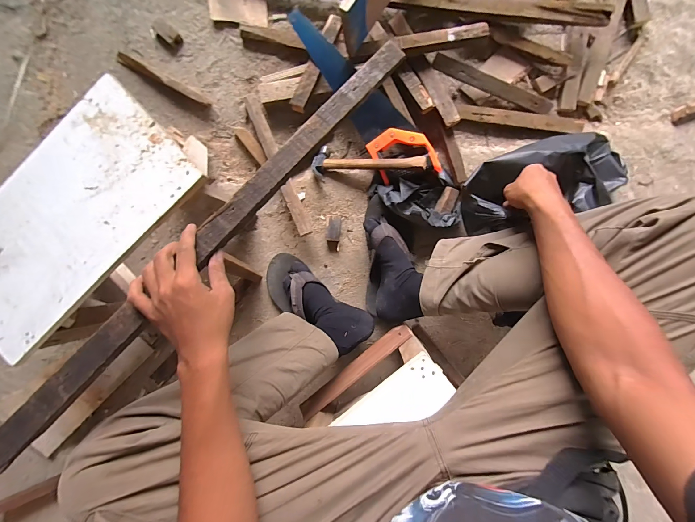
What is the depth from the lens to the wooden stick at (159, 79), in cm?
69.3
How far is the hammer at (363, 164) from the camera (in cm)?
64.9
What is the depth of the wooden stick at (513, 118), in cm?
64.5
